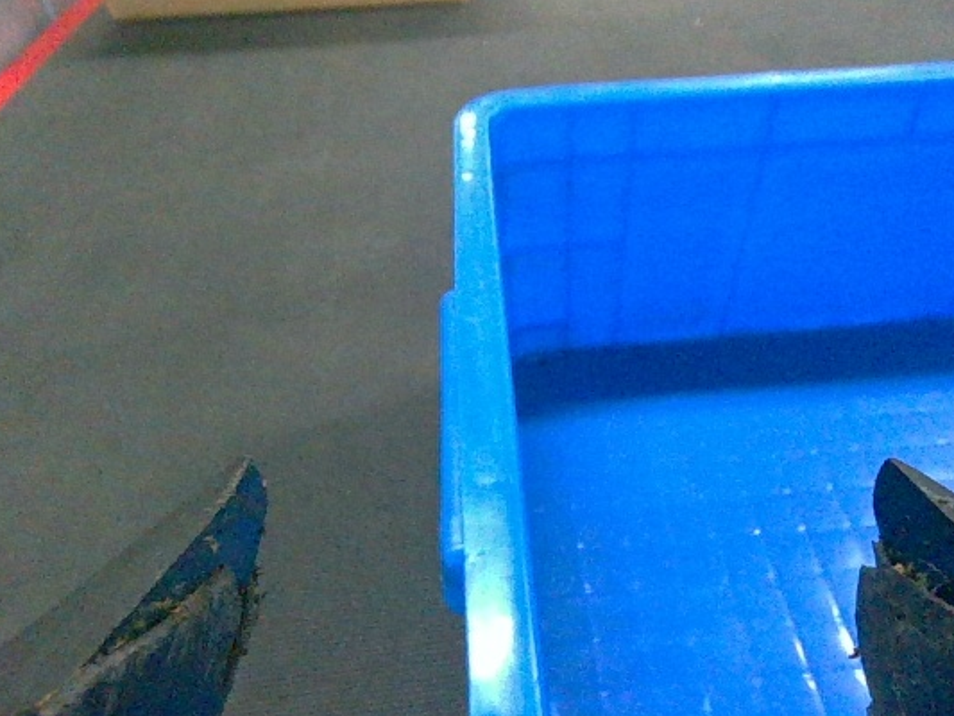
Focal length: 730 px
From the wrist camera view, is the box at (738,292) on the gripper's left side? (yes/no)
no

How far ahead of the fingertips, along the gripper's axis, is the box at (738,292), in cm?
29.2 centimetres

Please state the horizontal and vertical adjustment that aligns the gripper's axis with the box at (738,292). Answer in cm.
right: 12.1 centimetres / down: 12.4 centimetres

